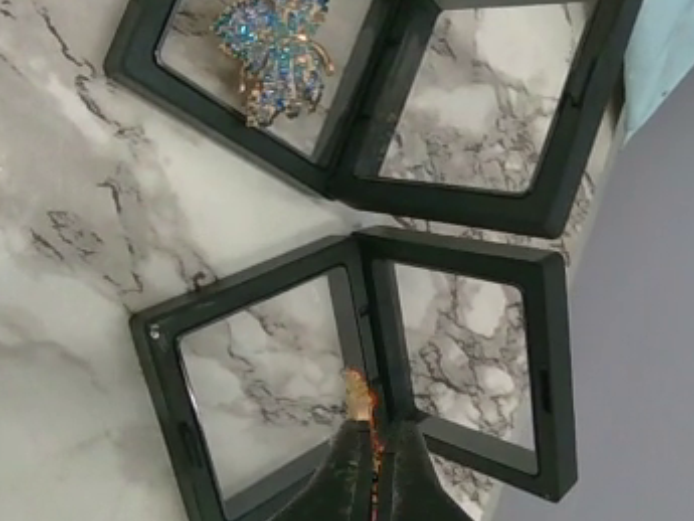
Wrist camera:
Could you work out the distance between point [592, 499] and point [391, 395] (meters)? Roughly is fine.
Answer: around 0.14m
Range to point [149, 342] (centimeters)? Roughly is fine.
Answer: around 19cm
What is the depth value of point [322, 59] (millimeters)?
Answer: around 214mm
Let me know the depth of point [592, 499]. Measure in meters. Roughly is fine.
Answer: around 0.33m
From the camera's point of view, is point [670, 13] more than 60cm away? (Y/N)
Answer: N
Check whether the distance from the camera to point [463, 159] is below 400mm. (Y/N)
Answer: Y
